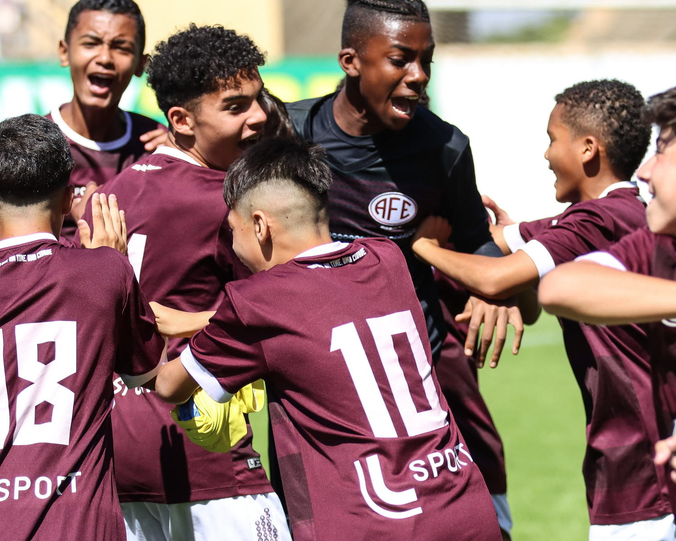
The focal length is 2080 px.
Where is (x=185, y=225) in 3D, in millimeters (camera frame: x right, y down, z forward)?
(-510, -151, 6977)

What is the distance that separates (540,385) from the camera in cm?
1892

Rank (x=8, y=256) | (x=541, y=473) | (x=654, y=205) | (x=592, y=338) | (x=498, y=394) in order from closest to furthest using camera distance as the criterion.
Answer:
(x=654, y=205)
(x=8, y=256)
(x=592, y=338)
(x=541, y=473)
(x=498, y=394)

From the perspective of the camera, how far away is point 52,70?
24.0m

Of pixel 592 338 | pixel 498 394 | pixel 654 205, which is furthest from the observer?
pixel 498 394

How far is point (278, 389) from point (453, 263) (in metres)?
1.39

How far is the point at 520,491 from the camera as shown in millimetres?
12945

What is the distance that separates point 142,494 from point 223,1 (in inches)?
905

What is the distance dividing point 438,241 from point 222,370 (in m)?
2.20

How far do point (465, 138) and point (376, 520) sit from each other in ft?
9.41

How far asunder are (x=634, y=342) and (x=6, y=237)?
205 centimetres

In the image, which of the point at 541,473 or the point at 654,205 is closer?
the point at 654,205

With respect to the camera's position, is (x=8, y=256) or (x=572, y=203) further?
(x=572, y=203)

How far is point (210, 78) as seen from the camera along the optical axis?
734 cm

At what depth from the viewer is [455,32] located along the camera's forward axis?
3096 cm

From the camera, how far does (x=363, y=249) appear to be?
5.89 metres

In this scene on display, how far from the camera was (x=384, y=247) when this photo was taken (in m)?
6.01

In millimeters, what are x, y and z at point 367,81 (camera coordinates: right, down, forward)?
(107, -690, 7602)

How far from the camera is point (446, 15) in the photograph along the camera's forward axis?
30720mm

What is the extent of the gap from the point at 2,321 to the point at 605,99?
8.87ft

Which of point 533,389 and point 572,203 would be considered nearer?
point 572,203

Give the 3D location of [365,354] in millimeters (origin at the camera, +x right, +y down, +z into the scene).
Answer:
(72, 219, 5453)

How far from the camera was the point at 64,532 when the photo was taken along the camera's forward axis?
214 inches
